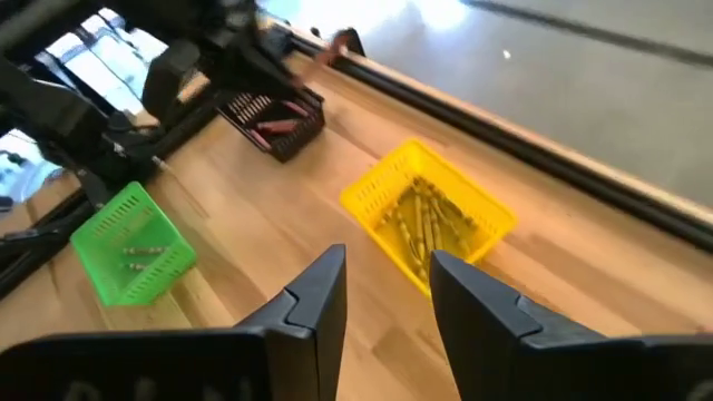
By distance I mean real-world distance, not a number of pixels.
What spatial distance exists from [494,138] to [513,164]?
40 millimetres

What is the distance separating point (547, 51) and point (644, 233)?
63.29 inches

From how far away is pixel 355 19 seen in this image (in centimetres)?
221.8

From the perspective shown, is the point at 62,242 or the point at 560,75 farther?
the point at 560,75

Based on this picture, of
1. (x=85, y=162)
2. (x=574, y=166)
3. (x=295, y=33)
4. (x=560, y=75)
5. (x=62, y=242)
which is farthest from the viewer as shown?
(x=560, y=75)

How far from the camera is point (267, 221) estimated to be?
0.48 m

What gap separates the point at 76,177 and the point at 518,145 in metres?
0.72

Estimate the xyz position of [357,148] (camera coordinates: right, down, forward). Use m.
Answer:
(-0.009, -0.073, 0.507)

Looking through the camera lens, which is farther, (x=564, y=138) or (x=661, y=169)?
(x=564, y=138)

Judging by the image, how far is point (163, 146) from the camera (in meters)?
0.60

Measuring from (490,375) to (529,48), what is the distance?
196.2 centimetres

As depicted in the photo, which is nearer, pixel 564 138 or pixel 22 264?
pixel 22 264

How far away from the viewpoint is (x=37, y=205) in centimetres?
63.5

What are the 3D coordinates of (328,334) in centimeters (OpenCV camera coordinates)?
(-0.7, 2.6, 6.9)

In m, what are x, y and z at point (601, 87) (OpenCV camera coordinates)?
(0.989, -0.472, 1.490)

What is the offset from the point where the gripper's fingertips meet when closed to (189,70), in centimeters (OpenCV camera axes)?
(-13.1, -10.9, 14.0)

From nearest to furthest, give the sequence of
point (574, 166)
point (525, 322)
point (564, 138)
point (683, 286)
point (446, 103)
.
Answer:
point (525, 322) → point (683, 286) → point (574, 166) → point (446, 103) → point (564, 138)

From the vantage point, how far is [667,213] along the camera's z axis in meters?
0.34

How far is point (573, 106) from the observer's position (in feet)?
4.85

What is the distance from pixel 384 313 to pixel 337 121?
0.29m

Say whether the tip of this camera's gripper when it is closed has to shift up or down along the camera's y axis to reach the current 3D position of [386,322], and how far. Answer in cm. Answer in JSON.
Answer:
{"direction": "down", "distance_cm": 10.8}

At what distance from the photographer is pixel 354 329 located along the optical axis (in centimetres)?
38.1

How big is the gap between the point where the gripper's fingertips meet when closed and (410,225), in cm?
31.1

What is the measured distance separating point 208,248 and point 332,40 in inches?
14.83

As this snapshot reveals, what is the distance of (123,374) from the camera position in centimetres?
3.5

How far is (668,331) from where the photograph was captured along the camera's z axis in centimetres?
30.9

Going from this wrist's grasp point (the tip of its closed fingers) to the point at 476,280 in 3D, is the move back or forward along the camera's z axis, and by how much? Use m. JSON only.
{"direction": "back", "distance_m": 0.026}
